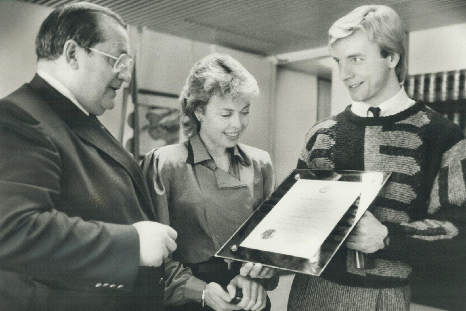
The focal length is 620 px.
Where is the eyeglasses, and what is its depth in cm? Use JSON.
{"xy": [120, 61], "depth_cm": 132.8}
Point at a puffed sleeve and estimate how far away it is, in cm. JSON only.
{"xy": [160, 199], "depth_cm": 152.8}
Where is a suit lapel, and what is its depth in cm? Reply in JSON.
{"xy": [91, 133], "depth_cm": 131.4}
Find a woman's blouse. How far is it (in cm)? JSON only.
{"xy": [203, 202], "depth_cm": 155.4}
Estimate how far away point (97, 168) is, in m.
1.295
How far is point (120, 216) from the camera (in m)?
1.322
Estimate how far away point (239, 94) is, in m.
1.549
